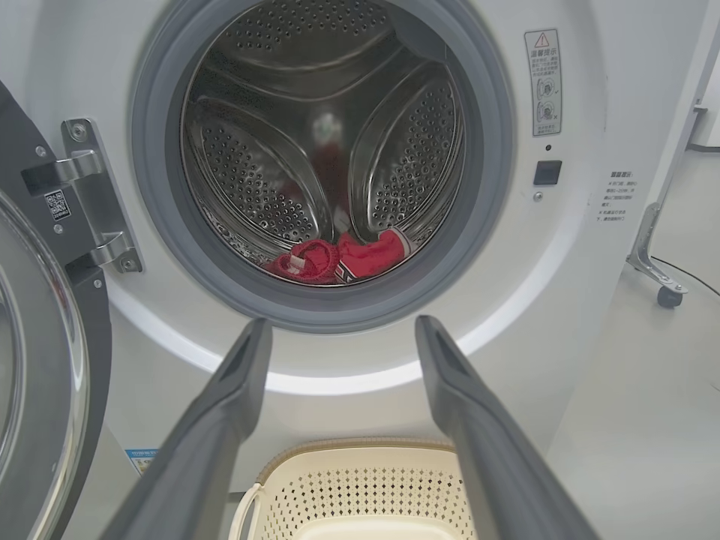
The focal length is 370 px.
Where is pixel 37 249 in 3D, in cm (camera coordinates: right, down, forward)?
(-21.3, -1.4, 22.4)

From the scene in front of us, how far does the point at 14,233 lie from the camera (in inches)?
8.31

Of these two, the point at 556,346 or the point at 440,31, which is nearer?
the point at 440,31

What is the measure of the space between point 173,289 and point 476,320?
0.328 m

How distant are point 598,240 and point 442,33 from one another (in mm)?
231

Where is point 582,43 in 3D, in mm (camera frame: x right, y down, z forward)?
(168, -172, 285)

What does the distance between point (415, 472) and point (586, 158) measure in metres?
0.404

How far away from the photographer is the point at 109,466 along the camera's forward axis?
46.7 cm

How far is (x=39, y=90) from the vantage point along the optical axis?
0.873 feet

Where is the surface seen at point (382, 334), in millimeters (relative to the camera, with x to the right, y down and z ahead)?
(25, 74, 417)

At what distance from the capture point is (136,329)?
0.389 meters

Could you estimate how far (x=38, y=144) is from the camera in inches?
9.68

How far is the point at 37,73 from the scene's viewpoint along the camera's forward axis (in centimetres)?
26.0

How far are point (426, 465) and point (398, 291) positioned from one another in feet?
0.764

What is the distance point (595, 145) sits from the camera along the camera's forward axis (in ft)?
1.048

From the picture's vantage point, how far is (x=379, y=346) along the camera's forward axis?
0.421 meters

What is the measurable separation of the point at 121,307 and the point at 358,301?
0.842 feet

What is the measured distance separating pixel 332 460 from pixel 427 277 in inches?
11.16

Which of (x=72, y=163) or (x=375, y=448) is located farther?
(x=375, y=448)

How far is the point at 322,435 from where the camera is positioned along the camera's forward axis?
0.466m

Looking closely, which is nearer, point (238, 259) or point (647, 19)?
point (647, 19)
